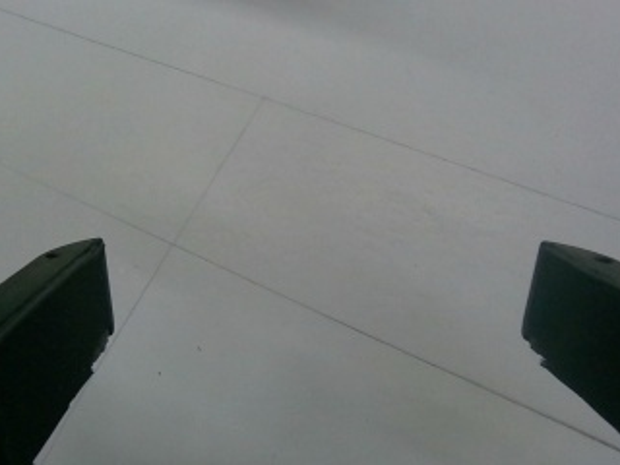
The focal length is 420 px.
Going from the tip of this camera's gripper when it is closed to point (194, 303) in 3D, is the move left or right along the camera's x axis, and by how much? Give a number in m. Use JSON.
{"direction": "left", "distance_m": 0.050}

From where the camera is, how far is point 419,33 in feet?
0.787

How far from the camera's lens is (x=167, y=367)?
0.168 metres

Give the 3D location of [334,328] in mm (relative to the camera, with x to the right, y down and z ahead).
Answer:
(10, 40, 175)

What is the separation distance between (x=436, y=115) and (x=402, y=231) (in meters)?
0.068

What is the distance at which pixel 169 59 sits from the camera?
0.234m

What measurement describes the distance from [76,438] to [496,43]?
278 millimetres

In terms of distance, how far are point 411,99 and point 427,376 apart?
136 mm

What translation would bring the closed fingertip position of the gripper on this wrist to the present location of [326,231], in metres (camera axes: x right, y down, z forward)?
(0.007, -0.009, 0.080)

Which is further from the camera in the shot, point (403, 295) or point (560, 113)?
point (560, 113)

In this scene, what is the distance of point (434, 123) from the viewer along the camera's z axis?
0.709ft

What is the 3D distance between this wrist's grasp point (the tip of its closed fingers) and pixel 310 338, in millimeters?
70

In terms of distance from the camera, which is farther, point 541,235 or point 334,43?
point 334,43

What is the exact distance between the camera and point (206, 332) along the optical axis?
174 mm

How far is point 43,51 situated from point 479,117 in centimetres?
25.1

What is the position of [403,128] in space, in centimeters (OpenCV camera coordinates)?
(4.6, -5.2, 21.5)

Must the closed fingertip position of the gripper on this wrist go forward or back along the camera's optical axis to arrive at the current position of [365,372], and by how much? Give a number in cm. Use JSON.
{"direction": "forward", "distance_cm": 5.6}

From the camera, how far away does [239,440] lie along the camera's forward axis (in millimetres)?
158

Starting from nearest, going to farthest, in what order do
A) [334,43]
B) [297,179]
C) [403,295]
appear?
[403,295] → [297,179] → [334,43]

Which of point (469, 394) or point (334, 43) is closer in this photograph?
point (469, 394)

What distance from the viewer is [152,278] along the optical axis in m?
0.183

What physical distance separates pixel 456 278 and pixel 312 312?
0.206ft

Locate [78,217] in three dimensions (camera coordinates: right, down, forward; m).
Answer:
(-0.112, -0.007, 0.194)

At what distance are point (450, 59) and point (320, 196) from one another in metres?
0.109

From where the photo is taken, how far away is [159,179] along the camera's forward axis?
203 millimetres

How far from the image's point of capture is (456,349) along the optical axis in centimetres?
17.3

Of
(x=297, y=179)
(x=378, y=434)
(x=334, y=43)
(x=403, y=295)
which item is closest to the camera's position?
(x=378, y=434)
